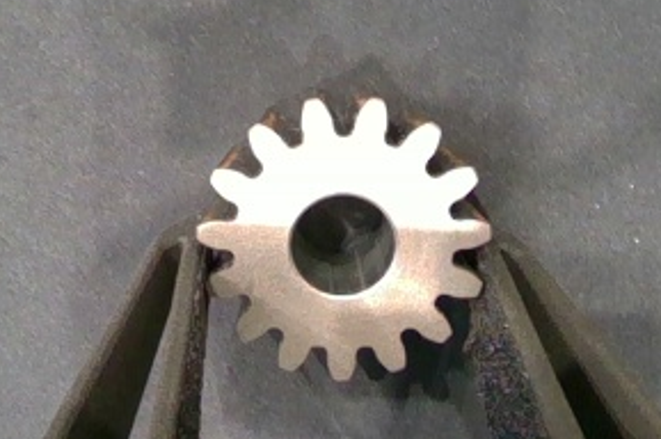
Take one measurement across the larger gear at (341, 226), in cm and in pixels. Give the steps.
Physical size ≈ 4.0 cm
Edges: (308, 102), (378, 360)
Size in pixels = √((378 − 308)² + (360 − 102)²) = 267 px
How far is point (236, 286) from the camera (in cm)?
11.2
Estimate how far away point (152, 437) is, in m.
0.08
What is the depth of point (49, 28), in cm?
12.2
